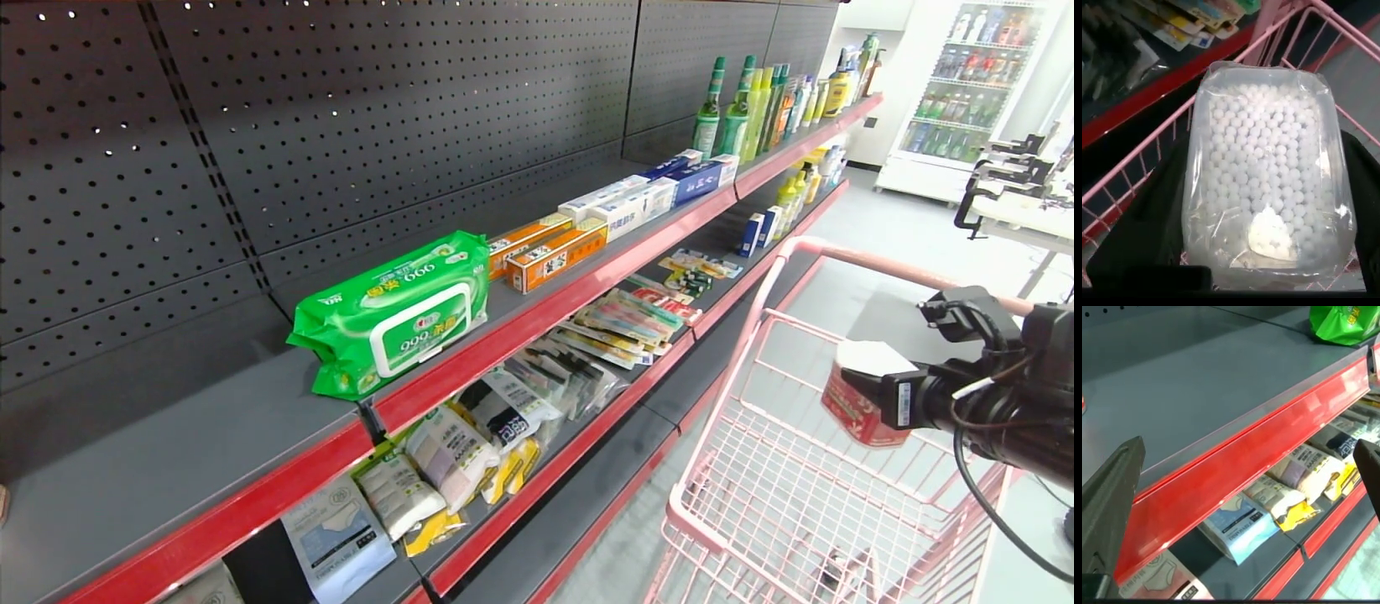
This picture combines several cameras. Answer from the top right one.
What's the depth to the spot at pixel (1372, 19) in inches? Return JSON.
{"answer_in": 44.3}
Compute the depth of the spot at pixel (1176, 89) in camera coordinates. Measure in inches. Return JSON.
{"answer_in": 25.2}
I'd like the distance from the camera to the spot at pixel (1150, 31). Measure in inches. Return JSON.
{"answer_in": 24.8}
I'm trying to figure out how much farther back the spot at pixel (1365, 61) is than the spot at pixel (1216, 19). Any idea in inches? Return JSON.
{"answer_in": 25.0}
